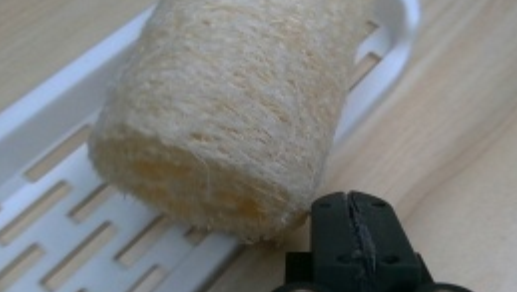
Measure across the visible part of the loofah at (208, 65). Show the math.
Real span: about 4.6 cm
Edge pixels: (138, 40), (338, 113)
Apparent span = sqrt((338 - 138)^2 + (113 - 40)^2) = 213 px
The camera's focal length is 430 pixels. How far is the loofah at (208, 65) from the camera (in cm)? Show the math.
Distance = focal length * real span / apparent span = 430 * 4.6 / 213 = 9.3 cm
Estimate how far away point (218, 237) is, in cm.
11.3
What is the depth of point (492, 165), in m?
0.135
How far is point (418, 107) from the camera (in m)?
0.140
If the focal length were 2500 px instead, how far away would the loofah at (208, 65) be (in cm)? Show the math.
Distance = focal length * real span / apparent span = 2500 * 4.6 / 213 = 54.0 cm
